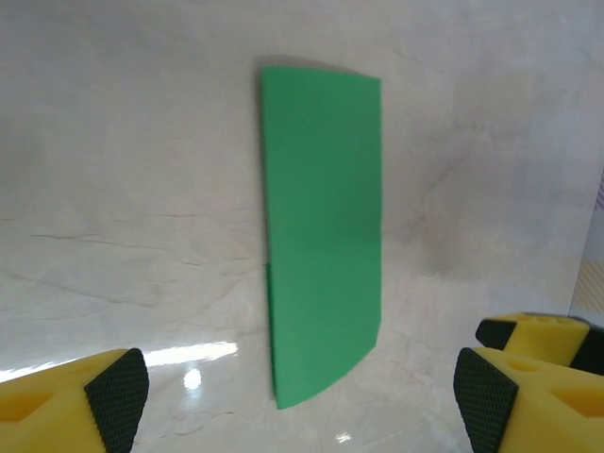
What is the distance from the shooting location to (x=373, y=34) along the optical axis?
8.75 inches

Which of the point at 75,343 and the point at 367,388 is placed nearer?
the point at 75,343

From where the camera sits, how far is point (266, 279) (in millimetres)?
205

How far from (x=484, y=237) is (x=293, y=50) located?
0.274 meters

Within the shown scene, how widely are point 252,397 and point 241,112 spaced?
0.157m

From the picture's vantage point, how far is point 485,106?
320 millimetres

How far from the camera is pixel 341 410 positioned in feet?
0.878

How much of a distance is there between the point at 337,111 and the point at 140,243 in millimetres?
130

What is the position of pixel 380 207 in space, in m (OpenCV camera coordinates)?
(0.058, -0.014, 0.255)

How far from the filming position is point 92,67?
0.137m

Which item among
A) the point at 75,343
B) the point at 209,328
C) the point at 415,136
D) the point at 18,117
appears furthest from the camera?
the point at 415,136

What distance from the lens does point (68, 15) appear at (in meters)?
0.129

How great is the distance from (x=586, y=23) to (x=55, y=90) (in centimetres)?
55.6

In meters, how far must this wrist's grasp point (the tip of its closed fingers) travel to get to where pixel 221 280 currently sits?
0.102

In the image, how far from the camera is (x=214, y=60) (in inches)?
6.49

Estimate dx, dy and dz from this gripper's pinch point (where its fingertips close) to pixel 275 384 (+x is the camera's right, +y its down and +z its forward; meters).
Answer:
(-0.014, 0.059, 0.129)

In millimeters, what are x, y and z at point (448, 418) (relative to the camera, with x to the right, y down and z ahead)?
(160, 201, 386)

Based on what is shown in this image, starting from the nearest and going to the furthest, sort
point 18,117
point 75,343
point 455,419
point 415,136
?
point 18,117 < point 75,343 < point 415,136 < point 455,419

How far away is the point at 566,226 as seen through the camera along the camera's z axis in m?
0.523

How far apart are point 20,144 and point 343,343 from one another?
211 mm

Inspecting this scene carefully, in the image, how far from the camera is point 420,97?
10.30 inches

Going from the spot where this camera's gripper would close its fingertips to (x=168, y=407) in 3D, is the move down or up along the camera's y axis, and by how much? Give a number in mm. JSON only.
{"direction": "down", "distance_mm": 53}

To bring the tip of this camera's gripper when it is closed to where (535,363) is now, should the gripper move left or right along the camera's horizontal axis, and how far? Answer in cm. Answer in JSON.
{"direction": "right", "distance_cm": 5.0}

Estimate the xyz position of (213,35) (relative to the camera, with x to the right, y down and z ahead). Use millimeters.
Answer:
(-37, -85, 163)

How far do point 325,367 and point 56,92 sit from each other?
21.2 cm

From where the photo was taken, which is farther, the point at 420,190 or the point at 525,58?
the point at 525,58
